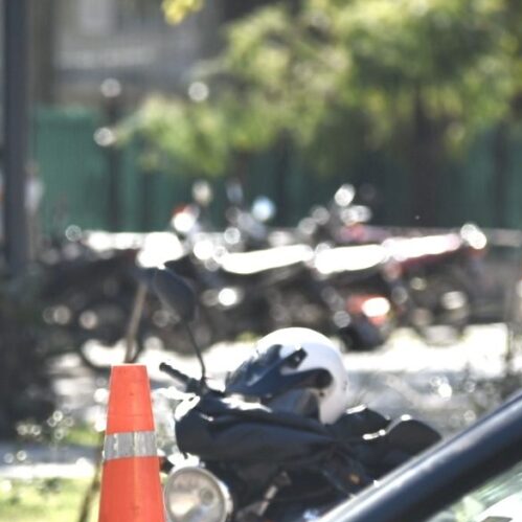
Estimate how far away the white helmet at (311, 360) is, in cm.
1196.9
